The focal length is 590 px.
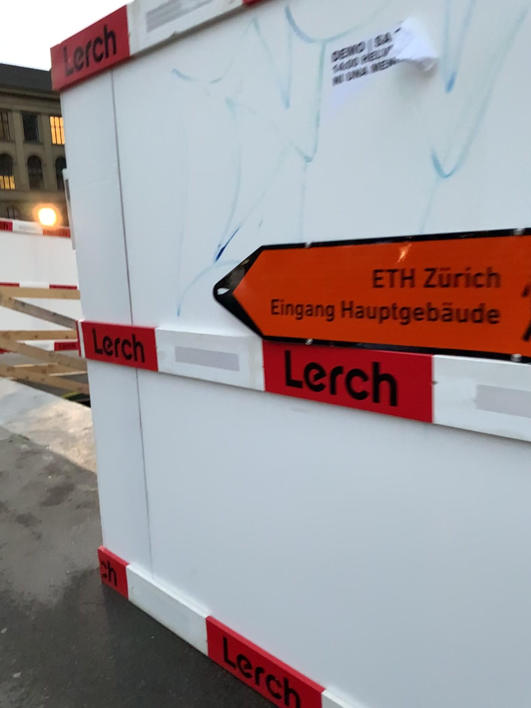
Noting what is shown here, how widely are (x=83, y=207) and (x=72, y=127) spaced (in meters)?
0.29

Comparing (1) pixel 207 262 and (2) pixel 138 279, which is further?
(2) pixel 138 279

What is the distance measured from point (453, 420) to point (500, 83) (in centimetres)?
65

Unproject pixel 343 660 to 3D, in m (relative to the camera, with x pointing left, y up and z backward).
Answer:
(-0.21, -0.86, -1.60)

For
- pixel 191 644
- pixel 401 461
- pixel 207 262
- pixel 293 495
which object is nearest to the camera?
pixel 401 461

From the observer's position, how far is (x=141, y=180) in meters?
1.88

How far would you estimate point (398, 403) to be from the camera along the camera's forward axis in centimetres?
130

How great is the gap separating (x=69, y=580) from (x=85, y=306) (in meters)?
1.18

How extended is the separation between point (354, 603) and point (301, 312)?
0.78 meters

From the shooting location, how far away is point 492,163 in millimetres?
1095

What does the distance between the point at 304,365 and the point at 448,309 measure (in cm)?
41

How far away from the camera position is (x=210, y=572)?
196cm

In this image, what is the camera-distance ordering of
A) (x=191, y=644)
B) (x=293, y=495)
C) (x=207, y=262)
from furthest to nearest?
(x=191, y=644) > (x=207, y=262) > (x=293, y=495)

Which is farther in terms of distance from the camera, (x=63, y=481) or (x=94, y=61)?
(x=63, y=481)

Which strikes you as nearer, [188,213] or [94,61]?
[188,213]

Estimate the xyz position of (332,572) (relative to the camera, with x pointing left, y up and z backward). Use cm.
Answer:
(-18, -61, -157)

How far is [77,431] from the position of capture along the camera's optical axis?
4277 mm

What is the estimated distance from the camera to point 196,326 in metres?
1.80

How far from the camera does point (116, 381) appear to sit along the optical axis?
2.20 m

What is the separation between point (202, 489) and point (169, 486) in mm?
197

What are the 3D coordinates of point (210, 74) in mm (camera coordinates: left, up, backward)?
(148, 742, -1604)

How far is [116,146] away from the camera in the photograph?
1.96 metres

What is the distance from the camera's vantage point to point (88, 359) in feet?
7.55
